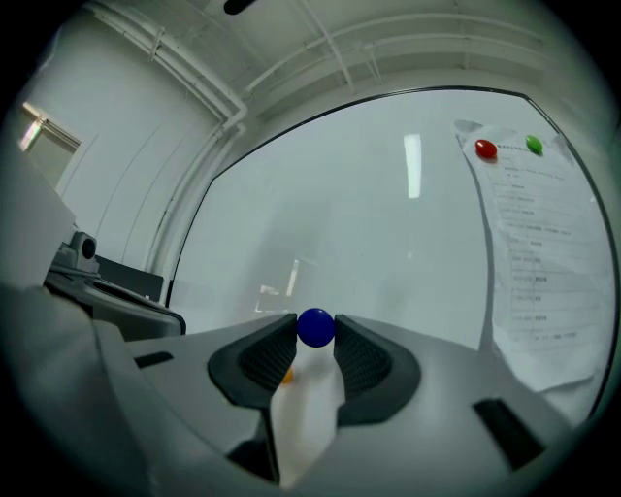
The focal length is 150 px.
> Where in the image do you see the small blue magnet, and how far from the camera (in millimetres)? If something is missing from the image, reply None.
(315, 326), 104 millimeters
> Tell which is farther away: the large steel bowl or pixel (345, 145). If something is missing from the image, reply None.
None
